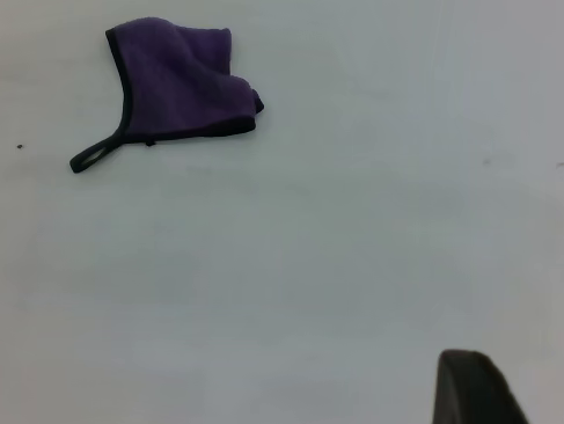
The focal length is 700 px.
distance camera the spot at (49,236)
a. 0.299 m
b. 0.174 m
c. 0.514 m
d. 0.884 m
c. 0.514 m
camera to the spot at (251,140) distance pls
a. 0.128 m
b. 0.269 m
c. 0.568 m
c. 0.568 m
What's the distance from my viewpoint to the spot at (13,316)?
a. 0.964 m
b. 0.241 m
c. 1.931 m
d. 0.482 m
d. 0.482 m
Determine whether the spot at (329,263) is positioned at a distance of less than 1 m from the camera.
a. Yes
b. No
a. Yes
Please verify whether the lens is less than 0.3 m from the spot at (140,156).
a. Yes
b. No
b. No
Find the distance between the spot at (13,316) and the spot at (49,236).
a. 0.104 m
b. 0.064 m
b. 0.064 m
